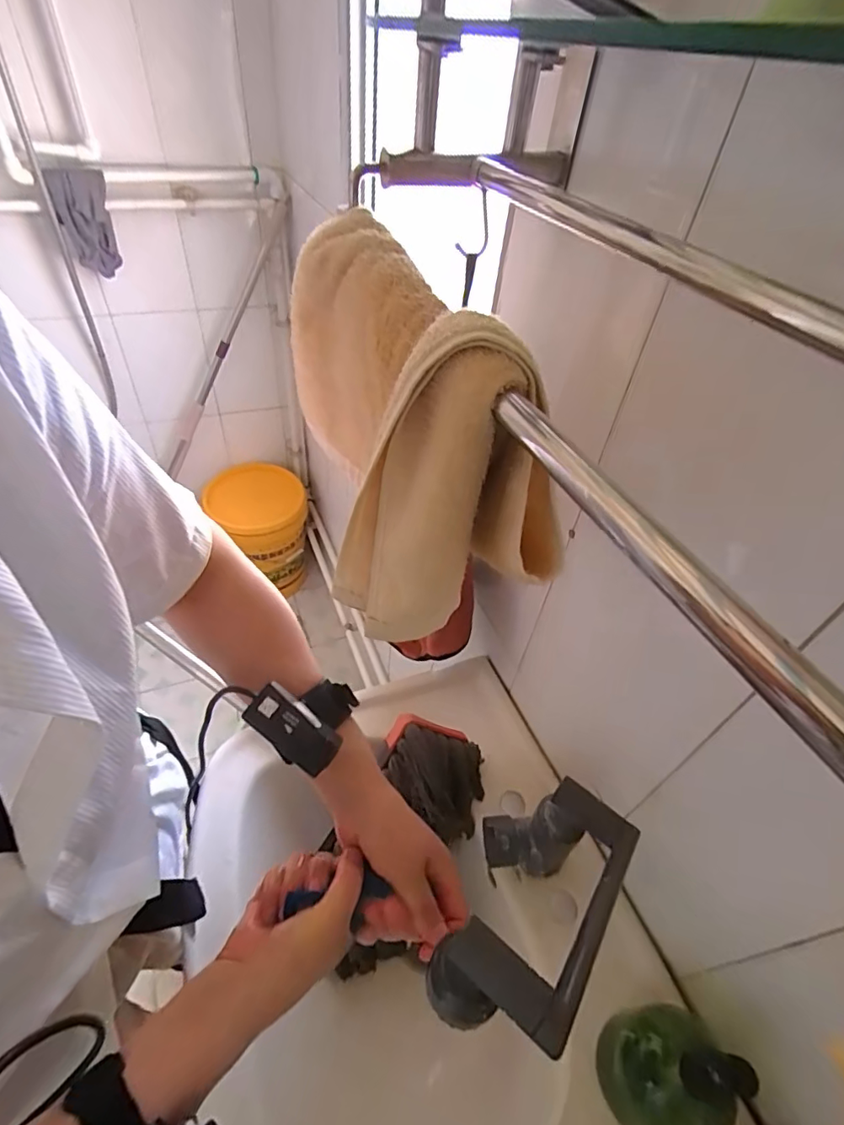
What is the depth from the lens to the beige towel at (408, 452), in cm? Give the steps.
Edge pixels: (345, 209), (424, 639)
Physical size across the line of sight ≈ 28.7 cm
Size in pixels = sqrt((424 - 345)^2 + (639 - 209)^2) = 437 px
Focal length ≈ 520 px
Depth = focal length * physical size / size in pixels = 520 * 28.7 / 437 = 34.2 cm
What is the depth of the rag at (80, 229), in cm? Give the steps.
Edge pixels: (78, 168), (103, 278)
Physical size across the line of sight ≈ 22.4 cm
Size in pixels = sqrt((103 - 78)^2 + (278 - 168)^2) = 113 px
Depth = focal length * physical size / size in pixels = 520 * 22.4 / 113 = 103.1 cm
